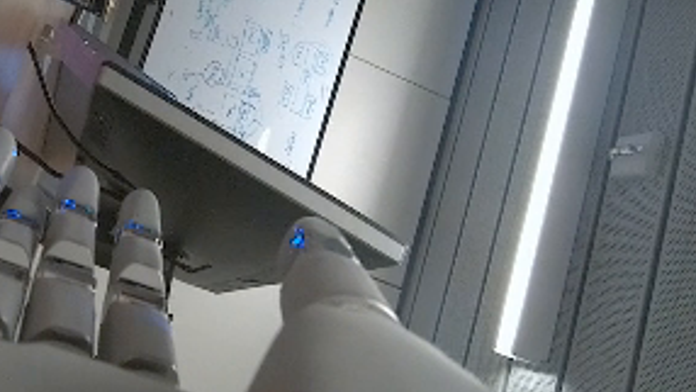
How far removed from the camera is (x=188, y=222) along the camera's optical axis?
682mm

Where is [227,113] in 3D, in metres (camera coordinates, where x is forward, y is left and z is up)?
(2.103, 0.471, 0.304)

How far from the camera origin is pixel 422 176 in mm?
2866

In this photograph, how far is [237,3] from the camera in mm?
2138

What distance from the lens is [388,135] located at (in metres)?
2.81

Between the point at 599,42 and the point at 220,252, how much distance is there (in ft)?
5.95

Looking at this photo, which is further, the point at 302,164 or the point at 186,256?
the point at 302,164

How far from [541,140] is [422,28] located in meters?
1.02

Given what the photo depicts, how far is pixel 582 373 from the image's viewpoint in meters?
1.86

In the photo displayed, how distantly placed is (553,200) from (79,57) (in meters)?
1.78

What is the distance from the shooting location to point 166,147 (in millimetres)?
547

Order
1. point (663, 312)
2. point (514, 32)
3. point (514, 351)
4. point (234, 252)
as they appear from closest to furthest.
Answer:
point (234, 252)
point (663, 312)
point (514, 351)
point (514, 32)

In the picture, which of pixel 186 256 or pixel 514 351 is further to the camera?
pixel 514 351

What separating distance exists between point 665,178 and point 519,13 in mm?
1111

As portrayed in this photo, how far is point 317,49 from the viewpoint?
2262 mm

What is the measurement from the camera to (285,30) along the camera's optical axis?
2212mm

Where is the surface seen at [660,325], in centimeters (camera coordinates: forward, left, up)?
(173.3, -75.6, -31.4)

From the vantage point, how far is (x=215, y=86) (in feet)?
6.85

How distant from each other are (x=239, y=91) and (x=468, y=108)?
3.778 ft

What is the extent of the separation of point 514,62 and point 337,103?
72.8 centimetres

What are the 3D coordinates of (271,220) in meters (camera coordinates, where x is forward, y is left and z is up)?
(0.619, 0.088, -0.026)

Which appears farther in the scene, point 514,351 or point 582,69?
point 582,69

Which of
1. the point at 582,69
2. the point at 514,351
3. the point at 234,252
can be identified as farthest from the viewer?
the point at 582,69
